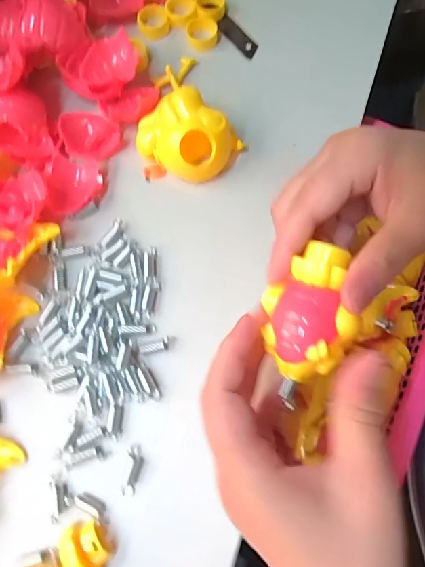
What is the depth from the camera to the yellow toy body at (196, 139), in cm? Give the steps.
Edge pixels: (154, 108), (224, 170)
Actual size across the view ≈ 6.7 cm
Apparent size = √((224 − 154)² + (170 − 108)²) = 94 px
Focal length ≈ 410 px
Depth = focal length × actual size ÷ apparent size = 410 × 6.7 ÷ 94 = 29.2 cm
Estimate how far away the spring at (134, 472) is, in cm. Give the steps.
Edge pixels: (138, 445), (130, 494)
Actual size across the view ≈ 3.0 cm
Apparent size = √((138 − 130)² + (494 − 445)²) = 50 px
Depth = focal length × actual size ÷ apparent size = 410 × 3.0 ÷ 50 = 24.6 cm
